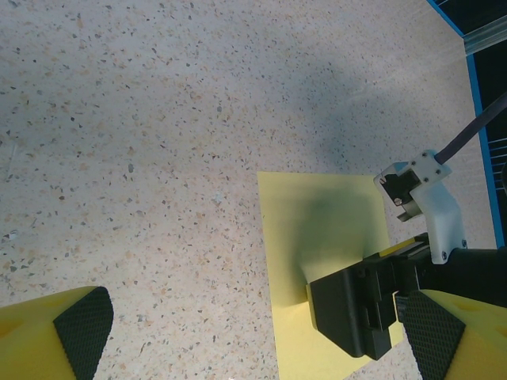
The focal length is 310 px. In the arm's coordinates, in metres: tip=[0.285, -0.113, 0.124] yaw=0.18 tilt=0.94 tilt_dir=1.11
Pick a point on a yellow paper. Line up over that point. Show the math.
Yellow paper: pixel (322, 219)
Where the gripper would land: (133, 282)
Offset right in the image ≈ 0.172 m
Offset up in the image ≈ 0.053 m
Image right, in the arm's axes = (cos(yaw), sin(yaw)) = (cos(0.18), sin(0.18)) = (0.984, 0.179)
Image up, in the arm's axes = (-sin(yaw), cos(yaw)) = (-0.179, 0.984)
Move = offset right × image right + offset up × image up = 0.172 × (0.984, 0.179) + 0.053 × (-0.179, 0.984) = (0.160, 0.083) m
Goal = tip + move = (0.285, -0.113) + (0.160, 0.083) = (0.445, -0.030) m
Distance to move = √(0.160² + 0.083²) = 0.180 m
Lined up before the move (within 0.02 m)? 0.180 ≥ 0.02, so no
